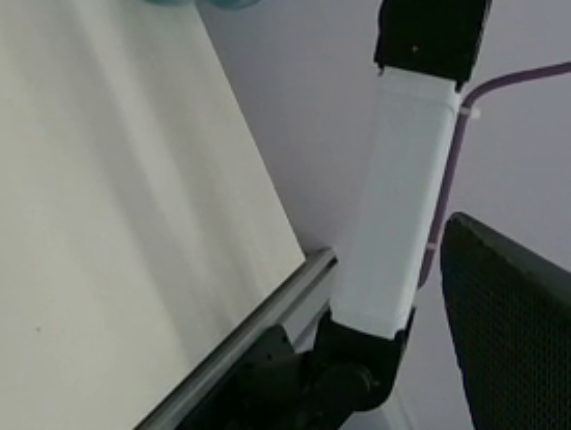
So how far away from us is the point at (414, 428) in this picture?

99.3cm

For this image, determine the depth of the point at (547, 323).

10.7cm

the depth at the point at (285, 389)?

64.2cm

